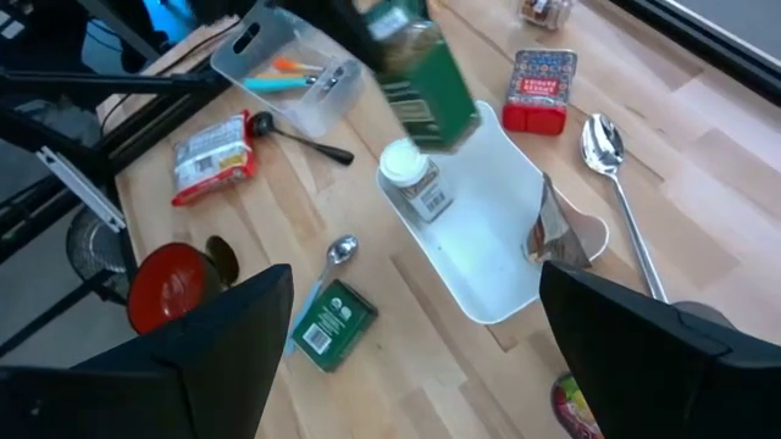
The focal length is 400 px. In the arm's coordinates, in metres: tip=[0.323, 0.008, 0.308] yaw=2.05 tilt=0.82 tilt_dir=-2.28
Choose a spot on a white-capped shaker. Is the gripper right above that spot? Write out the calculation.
White-capped shaker: at (415, 181)
Spot straight below the gripper: (520, 353)
Offset right in the picture ~ -0.068 m
Offset up in the picture ~ 0.146 m
Picture right, in the arm's axes = (cos(yaw), sin(yaw)) = (cos(2.05), sin(2.05)) = (-0.461, 0.887)
Picture up, in the arm's axes = (-sin(yaw), cos(yaw)) = (-0.887, -0.461)
Move = offset right * picture right + offset up * picture up = -0.068 * (-0.461, 0.887) + 0.146 * (-0.887, -0.461) = (-0.098, -0.128) m
Target = tip + move = (0.323, 0.008) + (-0.098, -0.128) = (0.225, -0.120) m
Distance to move = sqrt((-0.098)**2 + (-0.128)**2) = 0.161 m
Lined up (within 0.02 m)? 0.161 >= 0.02, so no
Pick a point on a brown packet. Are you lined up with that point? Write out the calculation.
Brown packet: at (552, 234)
Spot straight below the gripper: (520, 353)
Offset right in the picture ~ 0.043 m
Offset up in the picture ~ 0.094 m
Picture right, in the arm's axes = (cos(yaw), sin(yaw)) = (cos(2.05), sin(2.05)) = (-0.461, 0.887)
Picture up, in the arm's axes = (-sin(yaw), cos(yaw)) = (-0.887, -0.461)
Move = offset right * picture right + offset up * picture up = 0.043 * (-0.461, 0.887) + 0.094 * (-0.887, -0.461) = (-0.103, -0.005) m
Target = tip + move = (0.323, 0.008) + (-0.103, -0.005) = (0.220, 0.003) m
Distance to move = sqrt((-0.103)**2 + (-0.005)**2) = 0.103 m
Lined up (within 0.02 m)? 0.103 >= 0.02, so no
